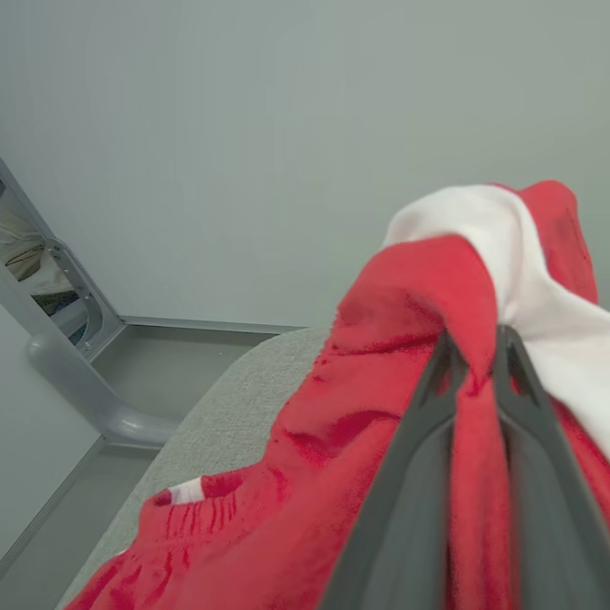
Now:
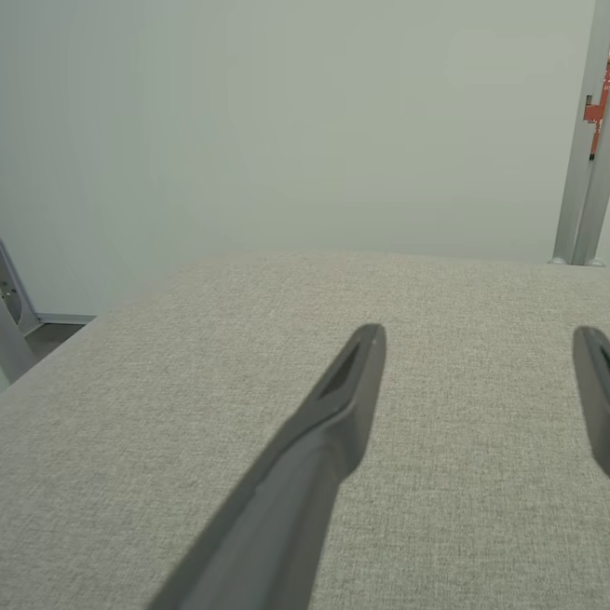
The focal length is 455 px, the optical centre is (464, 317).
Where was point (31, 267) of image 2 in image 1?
[102, 272]
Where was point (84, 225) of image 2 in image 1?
[146, 230]
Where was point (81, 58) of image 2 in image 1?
[101, 31]
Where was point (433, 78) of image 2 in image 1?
[583, 23]
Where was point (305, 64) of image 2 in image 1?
[389, 15]
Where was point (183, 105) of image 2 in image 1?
[233, 85]
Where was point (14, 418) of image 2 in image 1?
out of view
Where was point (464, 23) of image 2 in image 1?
out of view
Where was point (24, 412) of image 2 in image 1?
out of view
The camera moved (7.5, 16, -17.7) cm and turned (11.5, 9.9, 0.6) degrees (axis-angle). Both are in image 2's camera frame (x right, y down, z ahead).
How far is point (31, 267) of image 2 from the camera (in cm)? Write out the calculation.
Match in image 1: (102, 272)
Lens distortion: too large to triangulate
Estimated depth: about 79.7 cm
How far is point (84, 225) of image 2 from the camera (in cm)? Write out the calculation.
Match in image 1: (146, 230)
Lens distortion: too large to triangulate
Estimated depth: about 75.8 cm
